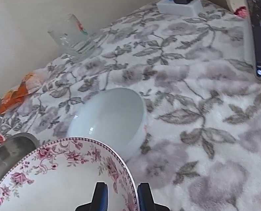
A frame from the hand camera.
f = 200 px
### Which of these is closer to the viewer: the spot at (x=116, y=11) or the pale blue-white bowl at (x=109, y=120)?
The pale blue-white bowl at (x=109, y=120).

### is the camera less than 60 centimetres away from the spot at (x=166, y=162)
Yes.

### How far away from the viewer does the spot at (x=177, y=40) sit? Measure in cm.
About 38.6 centimetres.

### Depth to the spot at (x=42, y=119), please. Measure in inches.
About 16.8 inches.

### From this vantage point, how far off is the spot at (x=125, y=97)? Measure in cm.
About 27.5 centimetres.

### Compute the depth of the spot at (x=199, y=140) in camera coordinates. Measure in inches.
About 9.2 inches.

